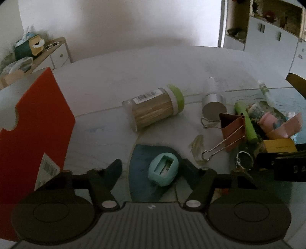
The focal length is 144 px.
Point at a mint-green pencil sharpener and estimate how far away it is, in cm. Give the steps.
Pixel: (163, 169)
Edge pixels: (154, 182), (173, 154)
Size in pixels = sqrt((173 - 154)^2 + (182 - 154)^2) = 34 px
Real size ≈ 3.6 cm
Distance from the camera = focal length * real size / size in pixels = 144 * 3.6 / 34 = 15.2 cm
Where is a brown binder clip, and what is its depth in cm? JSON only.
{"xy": [232, 126], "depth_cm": 14.3}
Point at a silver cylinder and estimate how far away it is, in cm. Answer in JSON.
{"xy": [214, 103], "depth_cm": 18.7}
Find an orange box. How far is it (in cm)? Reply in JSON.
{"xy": [36, 122], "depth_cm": 12.3}
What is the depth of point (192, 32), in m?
0.961
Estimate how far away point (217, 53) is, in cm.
40.9
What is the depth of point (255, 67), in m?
0.354
